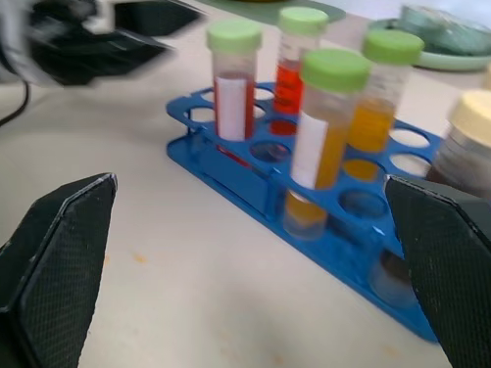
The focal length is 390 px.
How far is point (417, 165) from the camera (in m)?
0.28
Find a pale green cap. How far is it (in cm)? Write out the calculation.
Pixel: (230, 36)
Opposite edges: (207, 37), (261, 37)
Apparent size = 261 − 207 = 54 px
Real size ≈ 3.2 cm
Depth = focal length × real size ÷ apparent size = 390 × 3.2 ÷ 54 = 23.1 cm
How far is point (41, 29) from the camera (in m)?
0.27
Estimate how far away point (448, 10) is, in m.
0.64
